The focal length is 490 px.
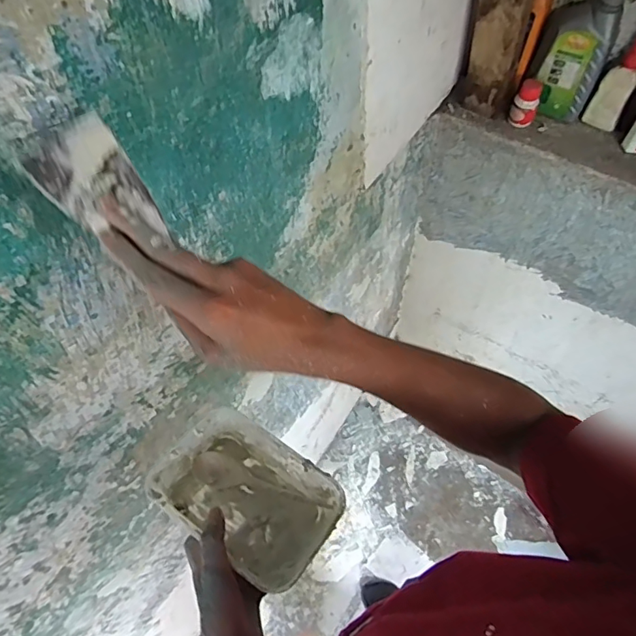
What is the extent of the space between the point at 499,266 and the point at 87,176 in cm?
96.9

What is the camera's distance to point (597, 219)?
2.894ft

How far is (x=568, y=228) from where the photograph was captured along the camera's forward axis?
932 millimetres

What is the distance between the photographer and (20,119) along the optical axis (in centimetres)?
30.6

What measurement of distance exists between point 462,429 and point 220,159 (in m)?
0.34

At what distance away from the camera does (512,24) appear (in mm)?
740

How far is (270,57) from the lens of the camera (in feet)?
1.54

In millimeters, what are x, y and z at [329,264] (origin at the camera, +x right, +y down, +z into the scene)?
(20, -93, 840)

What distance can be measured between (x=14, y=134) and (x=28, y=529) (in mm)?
406

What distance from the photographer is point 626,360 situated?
108.9 centimetres

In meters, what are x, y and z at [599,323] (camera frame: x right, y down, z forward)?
(0.606, 0.012, 1.052)

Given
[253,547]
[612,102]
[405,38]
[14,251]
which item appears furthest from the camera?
[612,102]

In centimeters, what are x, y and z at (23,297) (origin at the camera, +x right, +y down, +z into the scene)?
(-22.3, -1.6, 36.9)

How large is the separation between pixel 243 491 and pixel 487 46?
771mm

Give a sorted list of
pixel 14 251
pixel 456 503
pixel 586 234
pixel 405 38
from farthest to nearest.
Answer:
pixel 456 503
pixel 586 234
pixel 405 38
pixel 14 251

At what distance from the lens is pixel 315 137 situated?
0.60m

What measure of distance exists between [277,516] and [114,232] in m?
0.33

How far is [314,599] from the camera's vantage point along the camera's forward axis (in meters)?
1.36

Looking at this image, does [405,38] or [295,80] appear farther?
[405,38]

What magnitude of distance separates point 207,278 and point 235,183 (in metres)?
0.23

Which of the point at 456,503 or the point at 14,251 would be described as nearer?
the point at 14,251

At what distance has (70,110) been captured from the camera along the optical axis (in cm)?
32.9

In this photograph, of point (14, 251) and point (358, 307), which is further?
point (358, 307)
